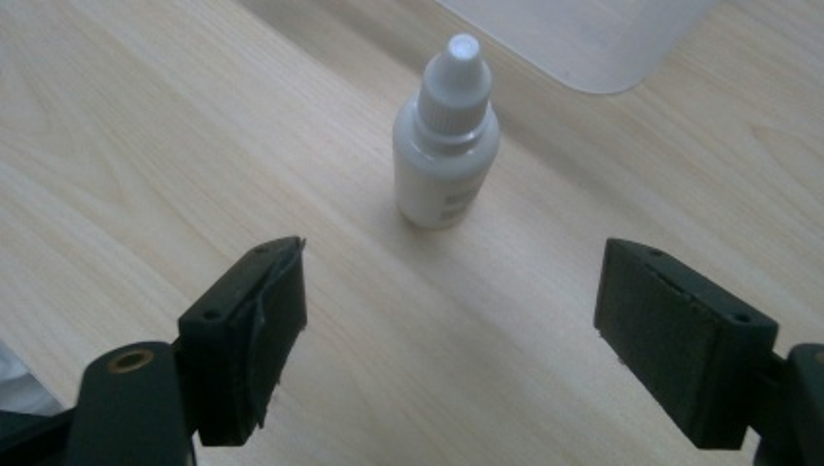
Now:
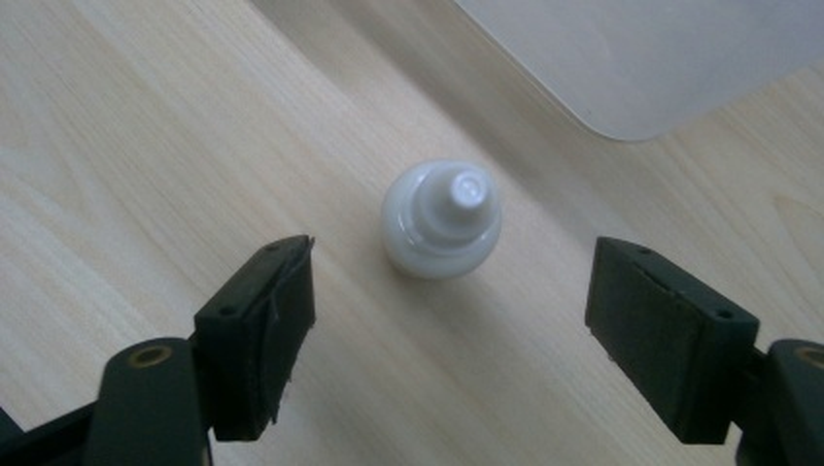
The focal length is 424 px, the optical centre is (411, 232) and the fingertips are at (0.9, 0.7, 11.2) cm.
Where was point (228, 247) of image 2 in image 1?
[255, 221]
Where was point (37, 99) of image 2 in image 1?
[84, 114]
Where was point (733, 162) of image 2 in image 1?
[705, 101]
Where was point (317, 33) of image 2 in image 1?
[322, 39]
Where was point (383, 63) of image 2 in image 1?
[384, 57]
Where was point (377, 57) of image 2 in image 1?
[377, 52]
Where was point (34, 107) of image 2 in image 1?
[80, 121]
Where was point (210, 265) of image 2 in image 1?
[239, 238]
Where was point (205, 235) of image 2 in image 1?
[233, 213]
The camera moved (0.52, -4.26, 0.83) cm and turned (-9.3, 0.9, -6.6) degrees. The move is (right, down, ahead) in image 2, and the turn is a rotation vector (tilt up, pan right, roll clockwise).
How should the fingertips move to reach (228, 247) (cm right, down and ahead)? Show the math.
Same point in image 1: (255, 221)
Lens distortion: small
Corrected for the turn = (255, 221) rotated by (9.3, -0.9, 6.6) degrees = (250, 132)
Disparity in y = 132 - 247 = -115 px
Pixels from centre = 132 - 232 = -100 px
Depth = (focal length · move down - pixels from centre · move ahead) / disparity = (424 · (-4.26) - (-100) · 0.83) / (-115) = (-1806.24 - (-83)) / (-115) = -1723.24 / (-115) = 15.0 cm
Right of the camera = (x - centre x) · depth / focal length = (228 - 411) · 15.0 / 424 = -6.5 cm
Down from the camera = (y - centre y) · depth / focal length = (247 - 232) · 15.0 / 424 = 0.5 cm
Offset = (right, down, depth) - fingertips = (-6.5, 0.5, 15.0) - (0.9, 0.7, 11.2) = (-7.4, -0.2, 3.8) cm
Would the fingertips close on that exact spot? no
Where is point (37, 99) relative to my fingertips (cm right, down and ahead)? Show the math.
Same point in image 1: (84, 114)
Lens distortion: small
Corrected for the turn = (84, 114) rotated by (9.3, -0.9, 6.6) degrees = (71, -8)
Disparity in y = -8 - 99 = -107 px
Pixels from centre = -8 - 232 = -240 px
Depth = (focal length · move down - pixels from centre · move ahead) / disparity = (424 · (-4.26) - (-240) · 0.83) / (-107) = (-1806.24 - (-199.2)) / (-107) = -1607.04 / (-107) = 15.0 cm
Right of the camera = (x - centre x) · depth / focal length = (37 - 411) · 15.0 / 424 = -13.2 cm
Down from the camera = (y - centre y) · depth / focal length = (99 - 232) · 15.0 / 424 = -4.7 cm
Offset = (right, down, depth) - fingertips = (-13.2, -4.7, 15.0) - (0.9, 0.7, 11.2) = (-14.1, -5.4, 3.8) cm
Would the fingertips close on that exact spot? no
